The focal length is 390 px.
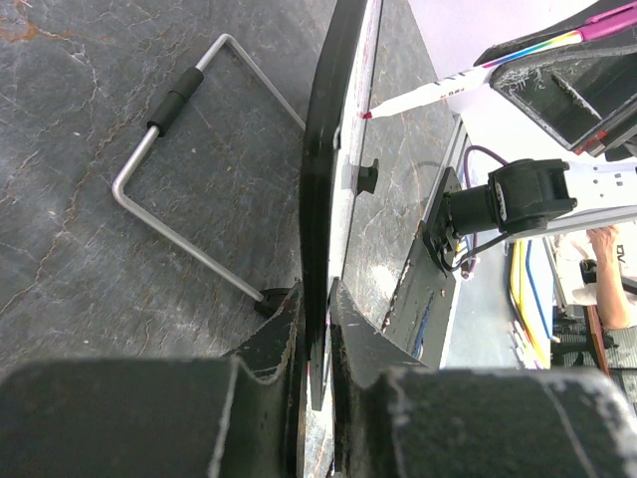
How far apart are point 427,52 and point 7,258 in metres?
0.699

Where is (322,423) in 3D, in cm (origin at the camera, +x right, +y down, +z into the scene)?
(-0.1, 12.7, 26.8)

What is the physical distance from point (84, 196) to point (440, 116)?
0.611m

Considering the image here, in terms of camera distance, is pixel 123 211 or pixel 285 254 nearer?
pixel 123 211

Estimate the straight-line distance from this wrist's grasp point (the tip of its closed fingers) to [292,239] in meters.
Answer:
0.136

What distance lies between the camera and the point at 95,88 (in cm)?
18.5

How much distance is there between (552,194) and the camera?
0.452m

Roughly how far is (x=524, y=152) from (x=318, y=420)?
726 millimetres

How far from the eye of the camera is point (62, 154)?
0.168 meters

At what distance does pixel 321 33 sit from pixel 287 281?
0.257 m

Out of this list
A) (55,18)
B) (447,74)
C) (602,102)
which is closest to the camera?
(55,18)

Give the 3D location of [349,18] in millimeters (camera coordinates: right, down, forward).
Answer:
(5, -45, 78)

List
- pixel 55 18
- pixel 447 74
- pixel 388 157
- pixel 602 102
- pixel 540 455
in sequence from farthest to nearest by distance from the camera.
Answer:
pixel 447 74 > pixel 388 157 > pixel 602 102 > pixel 55 18 > pixel 540 455

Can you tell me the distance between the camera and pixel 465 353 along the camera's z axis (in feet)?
1.712

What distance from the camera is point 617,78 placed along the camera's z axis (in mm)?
224

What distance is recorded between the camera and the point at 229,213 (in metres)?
0.238

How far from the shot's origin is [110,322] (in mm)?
170

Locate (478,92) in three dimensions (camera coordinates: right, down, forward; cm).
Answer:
(28.7, -27.6, 72.5)

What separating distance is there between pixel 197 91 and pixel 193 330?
14.2 centimetres

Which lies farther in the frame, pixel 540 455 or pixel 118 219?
pixel 118 219

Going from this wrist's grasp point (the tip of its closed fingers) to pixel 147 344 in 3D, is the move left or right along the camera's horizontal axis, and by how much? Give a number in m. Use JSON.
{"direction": "left", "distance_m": 0.080}

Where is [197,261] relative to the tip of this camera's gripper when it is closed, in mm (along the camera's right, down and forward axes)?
(-67, -8, 64)

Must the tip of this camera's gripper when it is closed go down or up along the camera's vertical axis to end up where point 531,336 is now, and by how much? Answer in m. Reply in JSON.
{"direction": "down", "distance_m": 0.183}

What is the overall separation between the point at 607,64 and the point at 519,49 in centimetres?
5.1

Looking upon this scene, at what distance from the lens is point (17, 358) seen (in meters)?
0.142

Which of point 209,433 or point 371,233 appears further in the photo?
point 371,233

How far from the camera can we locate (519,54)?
0.212 m
